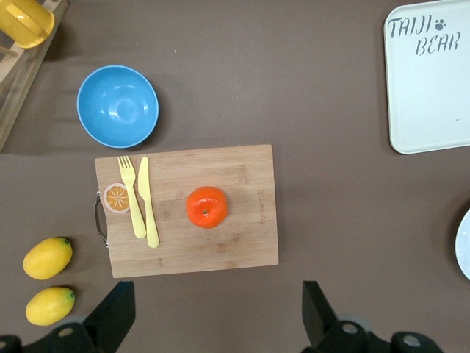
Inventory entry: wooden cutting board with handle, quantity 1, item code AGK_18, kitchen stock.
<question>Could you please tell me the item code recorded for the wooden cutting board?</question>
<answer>The item code recorded for the wooden cutting board is AGK_18.</answer>
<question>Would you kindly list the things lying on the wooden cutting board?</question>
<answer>A yellow fork, a yellow knife and a round orange-red fruit are lying on the board, which also shows an orange slice design.</answer>
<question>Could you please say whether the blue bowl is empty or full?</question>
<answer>It is empty.</answer>
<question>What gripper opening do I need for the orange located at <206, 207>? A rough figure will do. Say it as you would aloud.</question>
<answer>seven centimetres</answer>
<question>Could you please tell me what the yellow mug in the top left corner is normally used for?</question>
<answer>It is normally used for drinking beverages such as coffee or tea.</answer>
